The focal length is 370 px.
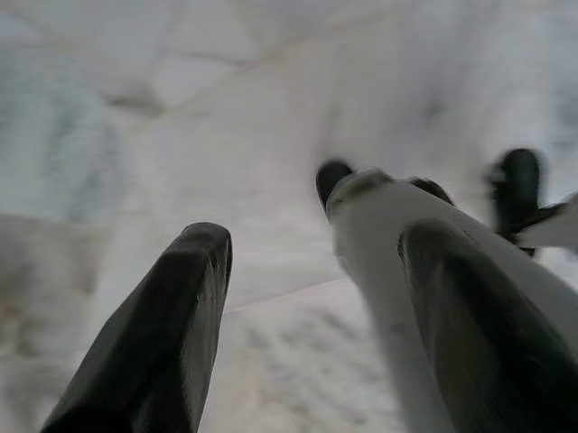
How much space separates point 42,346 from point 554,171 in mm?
1097

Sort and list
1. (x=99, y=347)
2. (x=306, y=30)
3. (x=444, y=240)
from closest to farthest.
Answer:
(x=99, y=347)
(x=444, y=240)
(x=306, y=30)

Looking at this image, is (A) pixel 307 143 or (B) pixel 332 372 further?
(B) pixel 332 372

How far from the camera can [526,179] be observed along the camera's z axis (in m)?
0.522

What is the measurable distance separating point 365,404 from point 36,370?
752mm

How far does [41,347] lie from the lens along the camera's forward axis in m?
0.845

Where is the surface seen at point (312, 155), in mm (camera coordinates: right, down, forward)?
(34, -101, 608)

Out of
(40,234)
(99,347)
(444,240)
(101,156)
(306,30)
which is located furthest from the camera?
(40,234)

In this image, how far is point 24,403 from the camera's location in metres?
0.862

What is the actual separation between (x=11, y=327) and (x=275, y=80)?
0.827 m

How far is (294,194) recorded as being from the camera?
0.626 m

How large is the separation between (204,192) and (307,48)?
0.290 meters

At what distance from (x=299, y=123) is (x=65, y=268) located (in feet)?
2.011

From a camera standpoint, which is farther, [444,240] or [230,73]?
[230,73]

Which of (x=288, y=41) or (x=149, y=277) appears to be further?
(x=288, y=41)

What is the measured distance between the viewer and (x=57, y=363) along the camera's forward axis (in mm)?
845

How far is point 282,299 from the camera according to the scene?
67.0 cm

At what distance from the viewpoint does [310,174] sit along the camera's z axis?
0.617m

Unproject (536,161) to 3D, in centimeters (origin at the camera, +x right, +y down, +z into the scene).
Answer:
(34.7, -7.9, 51.9)

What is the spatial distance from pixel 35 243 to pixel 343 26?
30.36 inches

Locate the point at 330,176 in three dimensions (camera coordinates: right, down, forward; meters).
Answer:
(0.060, -0.063, 0.581)

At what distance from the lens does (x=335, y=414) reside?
2.381 feet

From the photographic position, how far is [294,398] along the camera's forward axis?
2.384 feet
